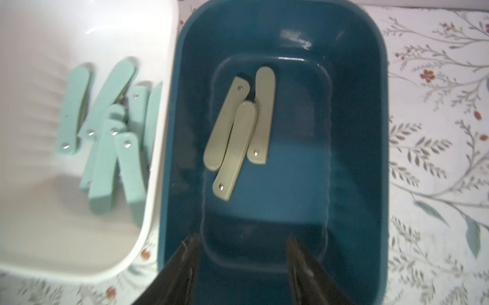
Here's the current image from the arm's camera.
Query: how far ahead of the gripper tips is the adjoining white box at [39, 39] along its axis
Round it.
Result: That'd be 14 centimeters.
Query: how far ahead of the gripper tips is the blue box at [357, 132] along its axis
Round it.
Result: That'd be 8 centimeters.
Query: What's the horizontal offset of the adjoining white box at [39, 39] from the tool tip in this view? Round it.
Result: 21 centimeters to the left, more or less.
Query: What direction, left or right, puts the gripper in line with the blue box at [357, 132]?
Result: Should be right.
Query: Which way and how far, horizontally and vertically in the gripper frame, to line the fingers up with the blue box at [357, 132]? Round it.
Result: Move the gripper 10 centimeters to the right and 3 centimeters up.
